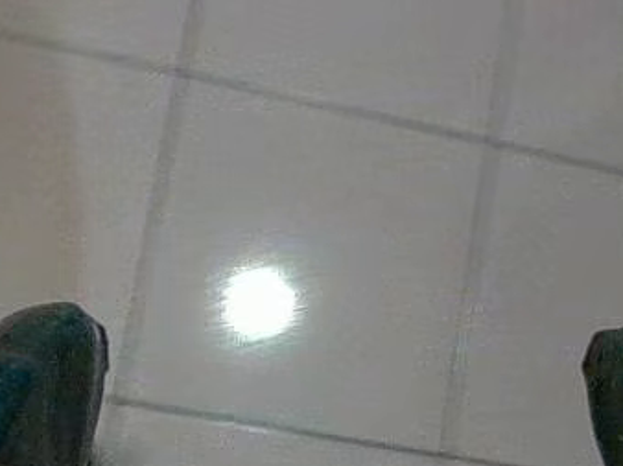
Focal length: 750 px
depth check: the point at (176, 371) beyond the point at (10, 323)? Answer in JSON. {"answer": true}
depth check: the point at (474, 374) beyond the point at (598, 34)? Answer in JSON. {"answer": false}
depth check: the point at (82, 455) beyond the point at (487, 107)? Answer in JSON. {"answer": false}
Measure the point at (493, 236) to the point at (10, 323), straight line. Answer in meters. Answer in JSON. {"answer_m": 0.678}
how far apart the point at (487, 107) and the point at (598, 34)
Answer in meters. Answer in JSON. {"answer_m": 0.162}
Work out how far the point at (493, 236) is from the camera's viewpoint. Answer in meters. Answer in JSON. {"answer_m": 0.730}
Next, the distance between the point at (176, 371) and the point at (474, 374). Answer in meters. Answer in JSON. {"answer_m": 0.276}
